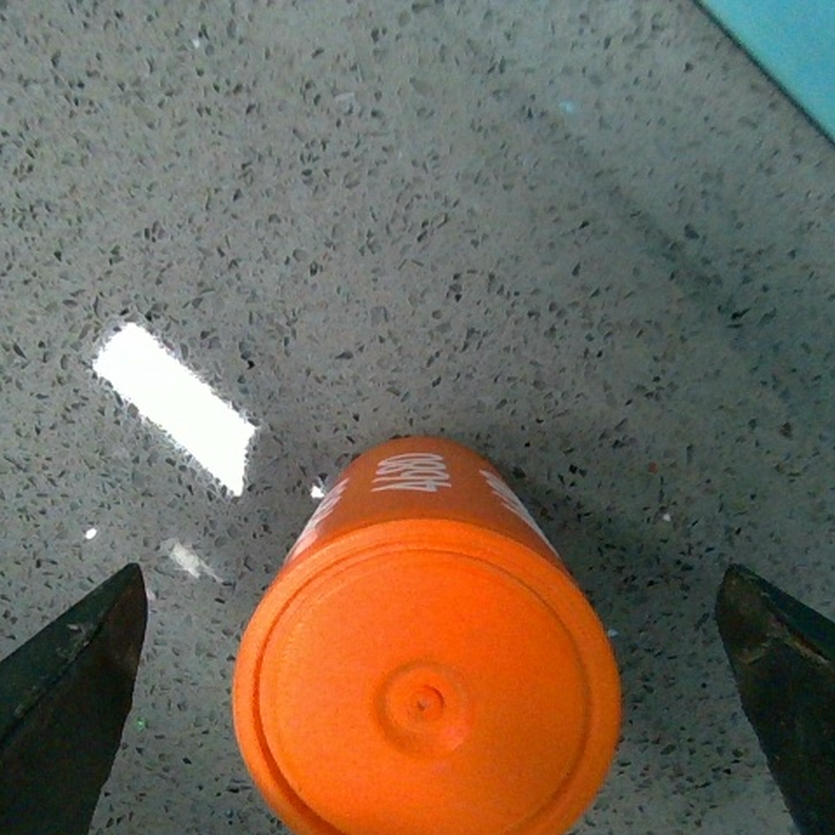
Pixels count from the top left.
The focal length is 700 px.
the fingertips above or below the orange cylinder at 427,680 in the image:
above
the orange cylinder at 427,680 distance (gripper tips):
0.9 in
